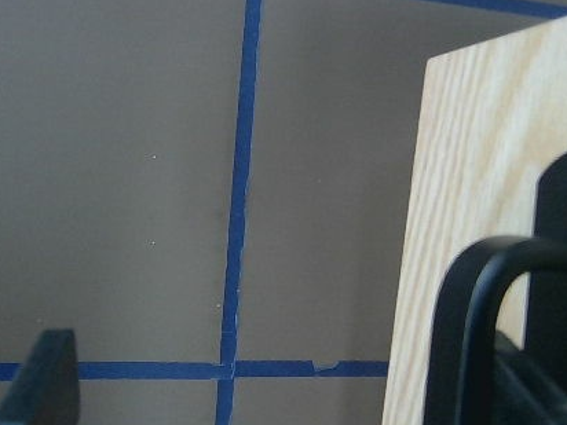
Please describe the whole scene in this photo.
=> A flat grey surface is marked with blue lines that cross each other. On the right is a pale piece of wood with visible grain, along with a smooth, black, curved piece that looks like a handle. Dark, blurry shapes that look like gripper fingertips show at the bottom edge.
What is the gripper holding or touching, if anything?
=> It isn't clear whether it is touching the black curved piece on the right, but nothing else appears to be in its grip.
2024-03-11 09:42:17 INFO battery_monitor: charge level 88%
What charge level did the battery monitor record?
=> 88%
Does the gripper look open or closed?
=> It looks open.
alignment move for the handle located at column 472, row 347? Reply in plain English.
=> Move the gripper 4.1 centimeters right and 1.2 centimeters up.
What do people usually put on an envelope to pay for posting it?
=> A postage stamp
